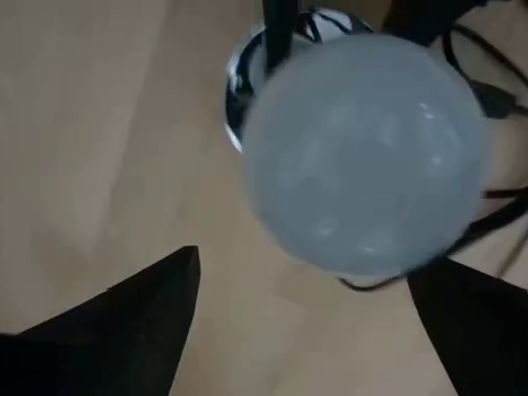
1. Tell me the distance from the viewpoint to the frosted globe. [cm] Roughly is fine.
8
2. For the frosted globe, is its width over 10 cm? Yes or no?
No.
